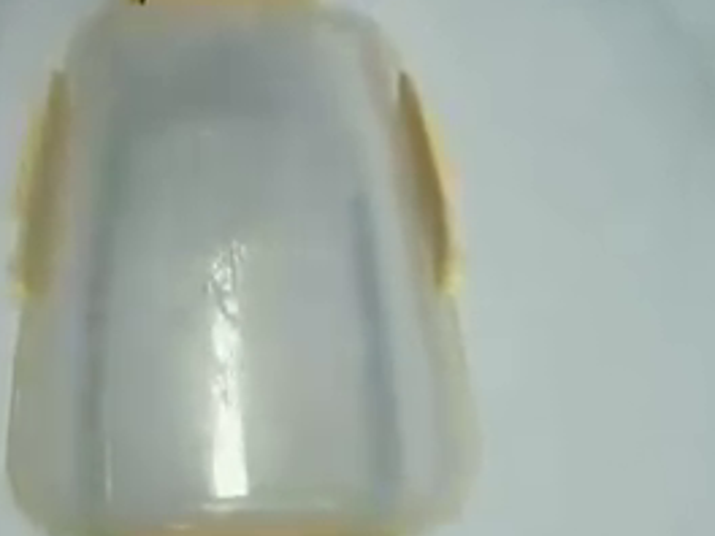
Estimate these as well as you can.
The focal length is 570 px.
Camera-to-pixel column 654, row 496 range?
0.206 metres
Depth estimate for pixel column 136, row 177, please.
0.197 metres
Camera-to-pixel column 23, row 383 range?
0.172 metres
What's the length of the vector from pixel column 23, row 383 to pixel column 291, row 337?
0.096 metres
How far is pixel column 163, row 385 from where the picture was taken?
0.169 metres
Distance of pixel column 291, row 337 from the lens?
0.186 metres
